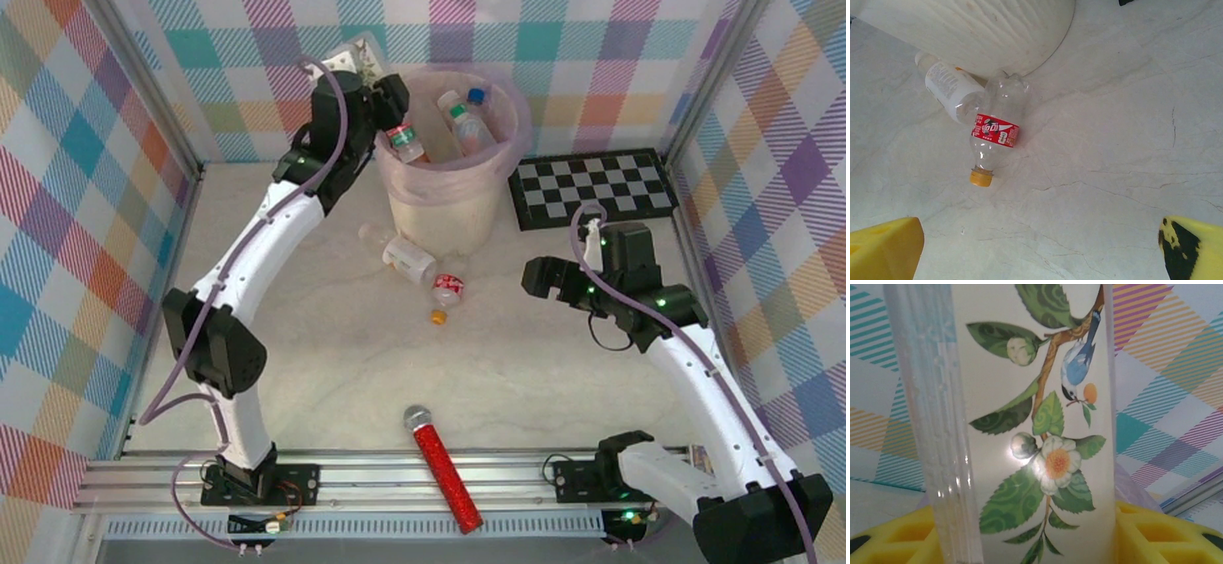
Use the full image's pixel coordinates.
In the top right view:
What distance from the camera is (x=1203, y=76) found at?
0.852ft

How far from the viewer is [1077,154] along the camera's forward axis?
1.019 ft

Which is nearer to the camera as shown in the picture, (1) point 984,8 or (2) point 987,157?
(1) point 984,8

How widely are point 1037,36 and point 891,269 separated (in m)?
0.30

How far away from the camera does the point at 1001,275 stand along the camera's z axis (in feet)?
1.08

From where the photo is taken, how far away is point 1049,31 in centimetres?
31.8

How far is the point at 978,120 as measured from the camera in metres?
0.32

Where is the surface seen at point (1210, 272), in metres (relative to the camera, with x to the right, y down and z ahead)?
(0.049, 0.037, 0.068)

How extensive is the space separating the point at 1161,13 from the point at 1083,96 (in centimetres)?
13.7

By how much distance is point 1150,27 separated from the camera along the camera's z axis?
296 mm

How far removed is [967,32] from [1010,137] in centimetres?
13.5

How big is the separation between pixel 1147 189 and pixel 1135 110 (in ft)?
0.30

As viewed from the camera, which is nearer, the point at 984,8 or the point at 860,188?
the point at 984,8

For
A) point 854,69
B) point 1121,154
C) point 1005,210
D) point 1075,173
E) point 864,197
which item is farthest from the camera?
point 854,69

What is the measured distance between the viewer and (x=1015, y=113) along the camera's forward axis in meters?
0.34

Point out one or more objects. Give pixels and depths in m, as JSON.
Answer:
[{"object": "tabletop", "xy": [1119, 143], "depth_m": 0.289}, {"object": "red-label bottle", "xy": [993, 143], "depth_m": 0.314}, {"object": "white-label bottle", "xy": [950, 88], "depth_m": 0.345}]

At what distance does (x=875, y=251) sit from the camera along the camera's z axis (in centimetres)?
6.8

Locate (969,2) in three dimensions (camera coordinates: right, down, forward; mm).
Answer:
(-64, -130, 227)
